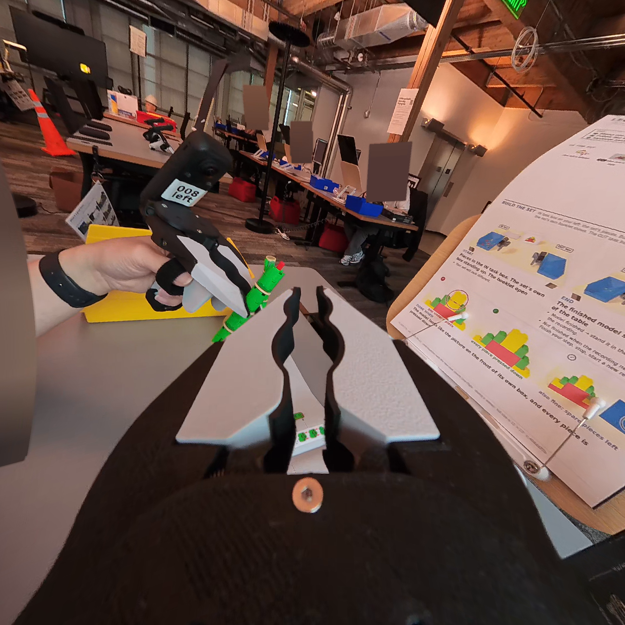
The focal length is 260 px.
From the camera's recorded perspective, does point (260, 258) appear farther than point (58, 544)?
Yes

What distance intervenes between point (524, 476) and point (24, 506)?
63.5cm

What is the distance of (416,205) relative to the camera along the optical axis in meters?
2.806

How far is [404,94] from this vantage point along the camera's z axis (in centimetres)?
300.9

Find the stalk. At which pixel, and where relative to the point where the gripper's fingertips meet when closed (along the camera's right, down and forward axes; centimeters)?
[252, 302], offset (-5.5, 0.4, 9.4)

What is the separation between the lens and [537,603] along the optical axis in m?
0.038

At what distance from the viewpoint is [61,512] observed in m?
0.246

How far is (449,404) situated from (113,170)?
2050 mm

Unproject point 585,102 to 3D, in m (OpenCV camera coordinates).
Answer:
(4.473, -3.453, 4.302)

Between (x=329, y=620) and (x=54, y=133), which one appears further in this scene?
(x=54, y=133)

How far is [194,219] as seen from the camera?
0.291 metres

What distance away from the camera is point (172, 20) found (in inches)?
194.86

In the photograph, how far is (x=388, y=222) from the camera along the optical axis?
7.665ft

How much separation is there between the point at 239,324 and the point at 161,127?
187.3cm

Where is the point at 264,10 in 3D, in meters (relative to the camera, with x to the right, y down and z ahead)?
(-0.907, -5.711, 4.955)

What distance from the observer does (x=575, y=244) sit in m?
0.297

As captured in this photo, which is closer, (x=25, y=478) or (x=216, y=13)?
(x=25, y=478)

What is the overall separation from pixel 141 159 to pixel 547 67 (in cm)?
541.1
